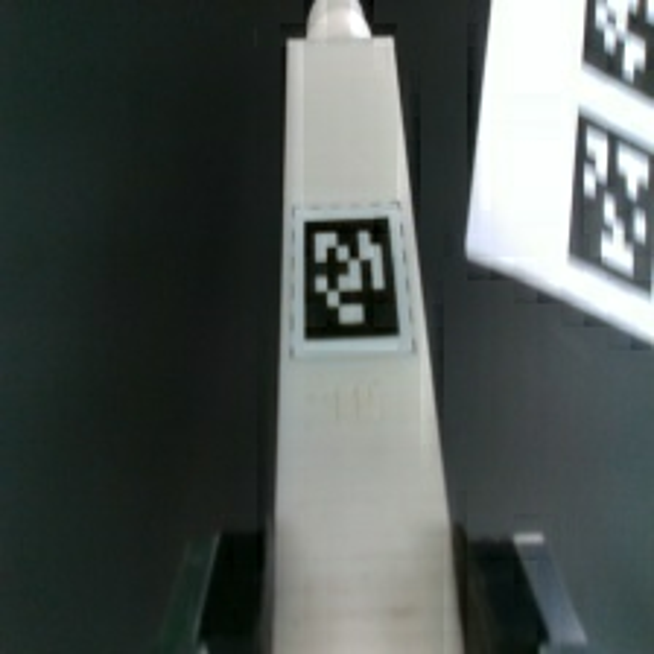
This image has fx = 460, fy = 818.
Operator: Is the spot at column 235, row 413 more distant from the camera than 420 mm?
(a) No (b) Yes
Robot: a
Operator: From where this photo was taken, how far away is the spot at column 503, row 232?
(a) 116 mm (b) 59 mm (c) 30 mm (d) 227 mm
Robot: d
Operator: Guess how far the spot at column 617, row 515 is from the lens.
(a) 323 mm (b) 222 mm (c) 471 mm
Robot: b
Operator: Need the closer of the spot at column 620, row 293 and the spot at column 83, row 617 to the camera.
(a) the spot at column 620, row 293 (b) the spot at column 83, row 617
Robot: b
